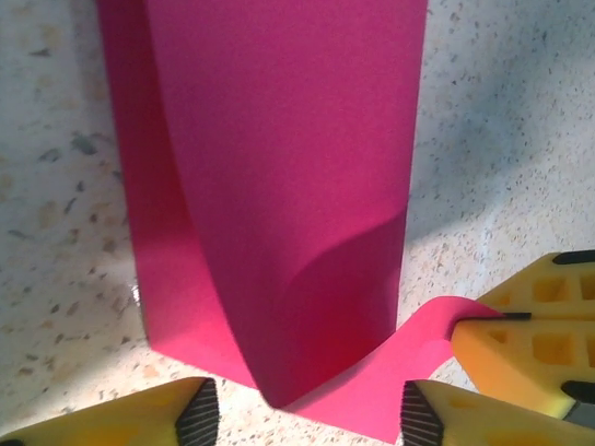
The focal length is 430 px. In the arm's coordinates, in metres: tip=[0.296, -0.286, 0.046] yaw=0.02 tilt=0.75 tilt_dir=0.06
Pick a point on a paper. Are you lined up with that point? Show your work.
Paper: pixel (264, 95)
Where the gripper would land if lowered vertically: (225, 327)
Error right in the image ≈ 0.016 m
Error up in the image ≈ 0.059 m
Image right, in the arm's axes = (cos(yaw), sin(yaw)) = (cos(0.02), sin(0.02)) = (1.000, 0.020)
Image up, in the arm's axes = (-sin(yaw), cos(yaw)) = (-0.020, 1.000)
Move = error right × image right + error up × image up = 0.016 × (1.000, 0.020) + 0.059 × (-0.020, 1.000) = (0.015, 0.059) m
Target = tip + move = (0.296, -0.286) + (0.015, 0.059) = (0.311, -0.227) m
Distance to move = √(0.015² + 0.059²) = 0.061 m
Lined up (within 0.02 m)? 0.061 ≥ 0.02, so no
